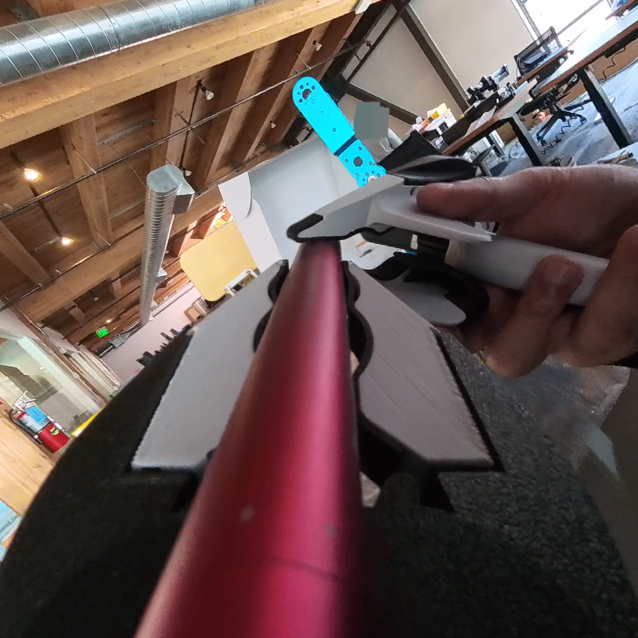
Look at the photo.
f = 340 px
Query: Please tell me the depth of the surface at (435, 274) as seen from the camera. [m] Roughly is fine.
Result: 0.18 m.
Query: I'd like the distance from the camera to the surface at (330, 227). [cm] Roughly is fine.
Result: 14 cm.
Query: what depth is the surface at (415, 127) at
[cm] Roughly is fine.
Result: 456 cm.
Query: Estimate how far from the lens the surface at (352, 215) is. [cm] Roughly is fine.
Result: 15 cm.
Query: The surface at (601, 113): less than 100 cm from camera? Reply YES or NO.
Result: NO.
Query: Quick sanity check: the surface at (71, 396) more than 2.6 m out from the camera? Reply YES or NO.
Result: YES.
